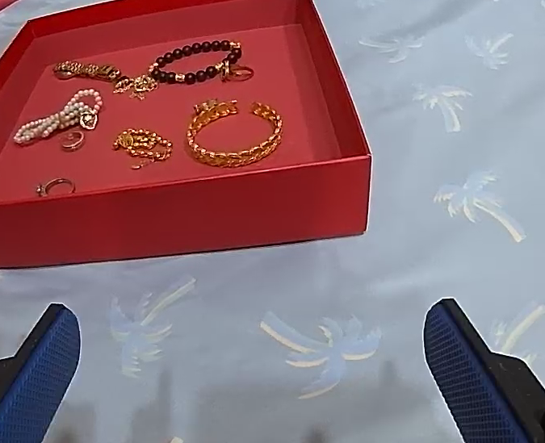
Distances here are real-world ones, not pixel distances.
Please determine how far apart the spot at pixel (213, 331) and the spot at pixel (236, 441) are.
I get 5.4 cm.
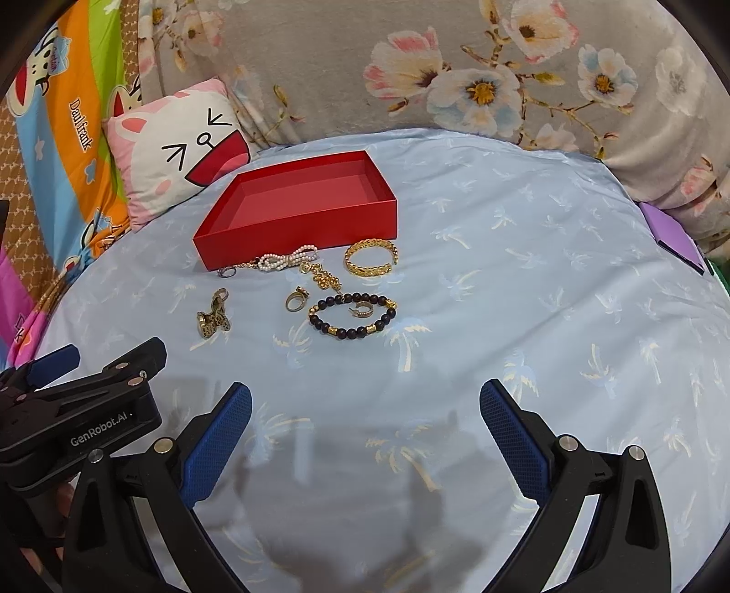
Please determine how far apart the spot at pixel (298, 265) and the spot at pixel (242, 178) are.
I get 28.8 cm.
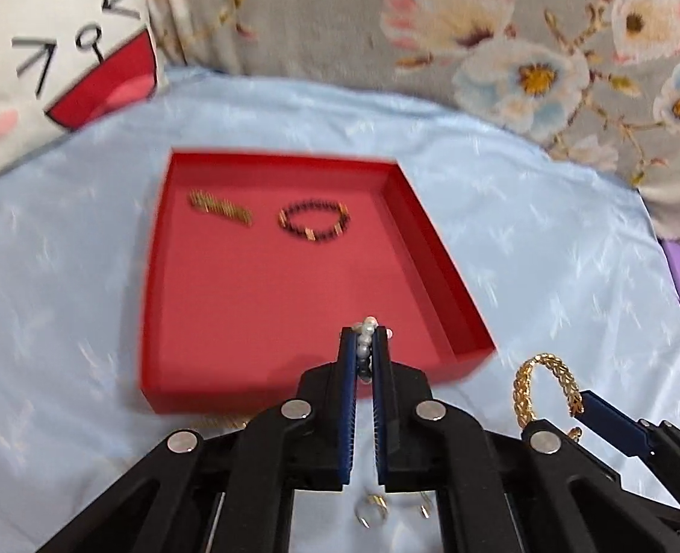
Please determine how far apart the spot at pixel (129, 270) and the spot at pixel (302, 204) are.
I get 18.5 cm.
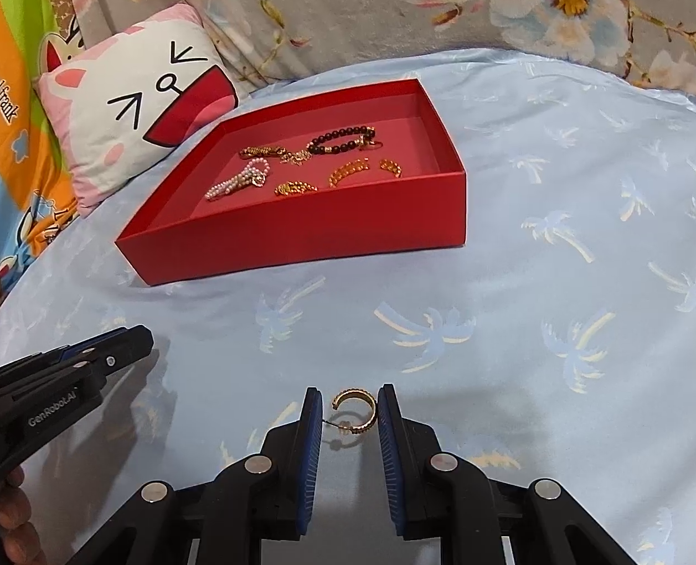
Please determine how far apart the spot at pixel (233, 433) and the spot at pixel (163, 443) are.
I get 4.5 cm.
